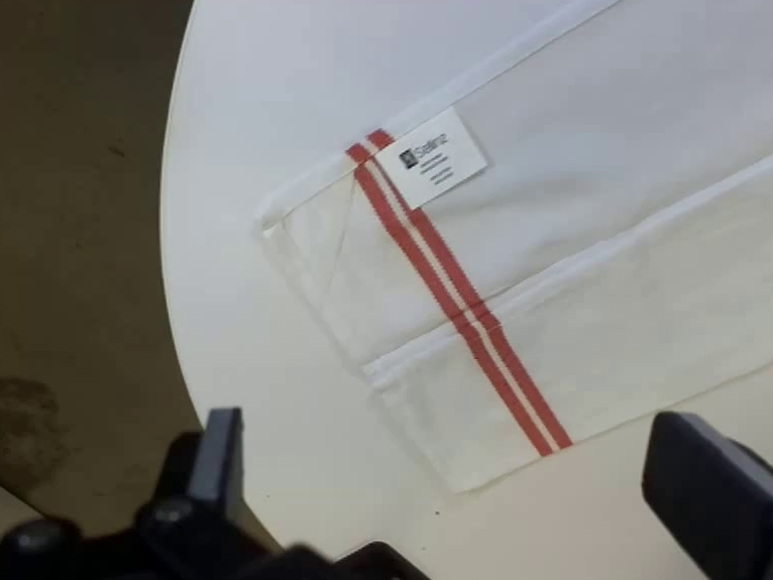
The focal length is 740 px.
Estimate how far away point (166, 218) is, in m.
0.459
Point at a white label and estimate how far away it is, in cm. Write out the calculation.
Position in the image: (442, 159)
Edge pixels: (392, 183), (472, 135)
Size in pixels = sqrt((472 - 392)^2 + (183 - 135)^2) = 93 px
True size ≈ 5.2 cm
Depth = focal length * true size / size in pixels = 740 * 5.2 / 93 = 41.4 cm
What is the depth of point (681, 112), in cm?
41.0
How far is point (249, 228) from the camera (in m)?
0.460
